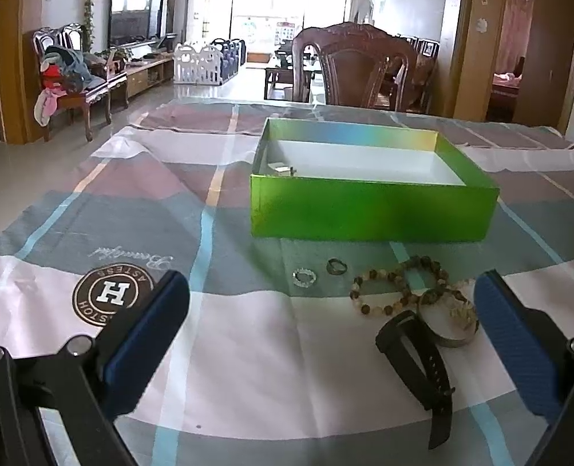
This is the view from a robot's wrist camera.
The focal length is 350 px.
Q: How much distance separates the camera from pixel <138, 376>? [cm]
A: approximately 8.0 centimetres
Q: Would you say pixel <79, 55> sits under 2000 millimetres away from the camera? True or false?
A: false
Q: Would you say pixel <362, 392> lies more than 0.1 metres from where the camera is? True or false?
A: true
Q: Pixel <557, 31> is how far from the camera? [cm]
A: approximately 209.1 centimetres
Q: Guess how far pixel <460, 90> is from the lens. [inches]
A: approximately 82.1 inches
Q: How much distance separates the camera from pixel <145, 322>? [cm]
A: approximately 8.7 centimetres
